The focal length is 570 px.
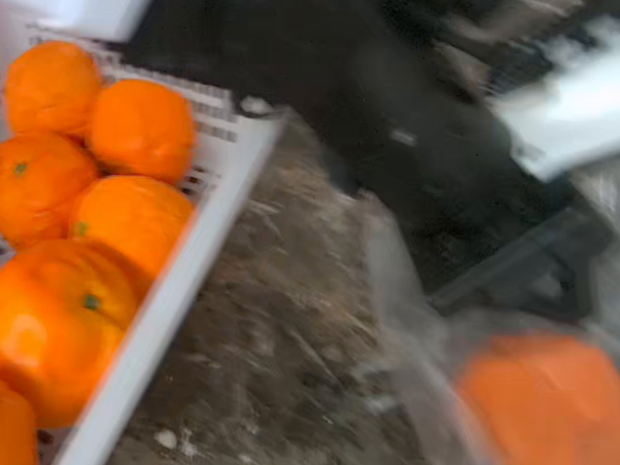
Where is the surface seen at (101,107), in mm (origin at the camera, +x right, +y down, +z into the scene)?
(-125, -70, 320)

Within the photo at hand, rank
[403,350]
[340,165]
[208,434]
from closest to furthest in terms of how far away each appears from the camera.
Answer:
1. [340,165]
2. [208,434]
3. [403,350]

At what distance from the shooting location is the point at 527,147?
255mm

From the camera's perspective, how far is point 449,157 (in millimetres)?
235

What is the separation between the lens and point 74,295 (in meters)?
0.22

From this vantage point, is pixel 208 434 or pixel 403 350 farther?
pixel 403 350

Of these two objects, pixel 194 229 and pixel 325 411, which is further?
pixel 325 411

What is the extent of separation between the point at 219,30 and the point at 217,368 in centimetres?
20.1

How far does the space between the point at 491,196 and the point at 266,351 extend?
138mm

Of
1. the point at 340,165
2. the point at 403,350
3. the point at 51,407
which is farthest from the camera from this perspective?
the point at 403,350

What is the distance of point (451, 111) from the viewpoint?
23.1 centimetres

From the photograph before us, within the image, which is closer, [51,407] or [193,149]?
[51,407]

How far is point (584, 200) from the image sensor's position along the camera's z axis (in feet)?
0.85

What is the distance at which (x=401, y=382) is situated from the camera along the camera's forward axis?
1.033 feet

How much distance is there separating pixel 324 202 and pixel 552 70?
15.0cm

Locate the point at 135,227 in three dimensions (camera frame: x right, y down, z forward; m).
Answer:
(-0.087, -0.002, 0.270)

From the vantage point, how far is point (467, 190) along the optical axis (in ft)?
0.80

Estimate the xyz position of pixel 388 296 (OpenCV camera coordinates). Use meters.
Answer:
(0.039, 0.033, 0.339)

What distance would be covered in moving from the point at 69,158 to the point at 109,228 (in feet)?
0.19

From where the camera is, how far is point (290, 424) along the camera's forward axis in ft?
0.98

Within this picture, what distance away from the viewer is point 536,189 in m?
0.26

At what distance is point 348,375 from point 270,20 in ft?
0.66

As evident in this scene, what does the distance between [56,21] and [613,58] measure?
0.21m
